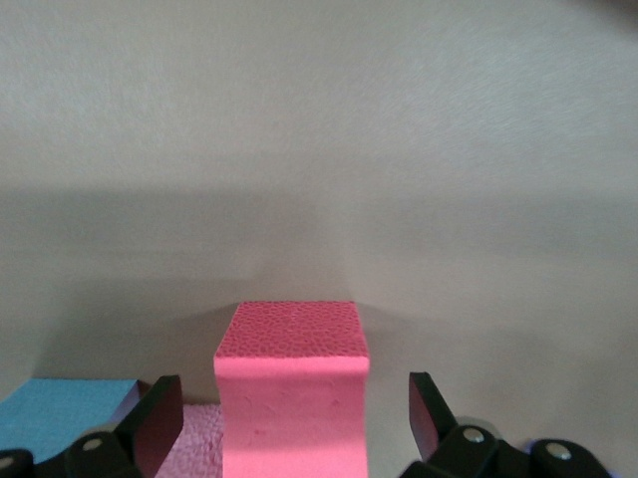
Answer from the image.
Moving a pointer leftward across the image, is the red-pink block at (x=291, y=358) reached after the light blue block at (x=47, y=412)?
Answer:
no
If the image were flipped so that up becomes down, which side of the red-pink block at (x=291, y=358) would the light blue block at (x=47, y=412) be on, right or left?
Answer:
left
